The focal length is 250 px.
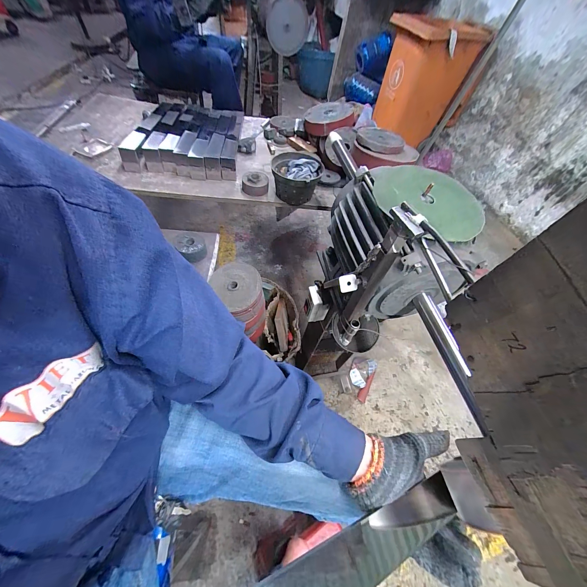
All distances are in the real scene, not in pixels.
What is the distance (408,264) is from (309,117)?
0.996m

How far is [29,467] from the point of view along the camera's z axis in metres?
0.184

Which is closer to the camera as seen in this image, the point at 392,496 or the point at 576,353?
the point at 576,353

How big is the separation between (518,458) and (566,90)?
2646 mm

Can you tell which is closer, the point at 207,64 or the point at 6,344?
the point at 6,344

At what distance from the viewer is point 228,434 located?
0.372 metres

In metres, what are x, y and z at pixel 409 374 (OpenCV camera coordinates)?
(0.602, 0.419, 1.295)

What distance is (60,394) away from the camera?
0.655ft

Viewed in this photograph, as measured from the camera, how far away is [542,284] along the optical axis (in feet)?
0.629

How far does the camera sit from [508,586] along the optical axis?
897 mm

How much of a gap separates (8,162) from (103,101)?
1.477 m

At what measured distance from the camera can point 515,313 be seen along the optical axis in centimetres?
21.2

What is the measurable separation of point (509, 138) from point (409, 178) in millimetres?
2474

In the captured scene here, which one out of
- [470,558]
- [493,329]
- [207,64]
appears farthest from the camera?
[207,64]

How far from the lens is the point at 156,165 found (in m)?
0.899

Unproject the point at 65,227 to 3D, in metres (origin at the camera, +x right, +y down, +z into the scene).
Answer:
(-0.142, -0.041, 0.156)

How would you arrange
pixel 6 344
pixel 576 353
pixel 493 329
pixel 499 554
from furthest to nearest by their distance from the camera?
pixel 499 554, pixel 493 329, pixel 576 353, pixel 6 344

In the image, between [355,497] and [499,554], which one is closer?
[355,497]

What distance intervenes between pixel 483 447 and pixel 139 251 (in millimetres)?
363

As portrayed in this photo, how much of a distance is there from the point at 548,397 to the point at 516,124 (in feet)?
9.085

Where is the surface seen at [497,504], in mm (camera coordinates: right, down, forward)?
(196, 202, 240)

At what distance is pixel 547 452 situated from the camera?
197 mm

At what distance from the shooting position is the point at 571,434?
0.181 metres
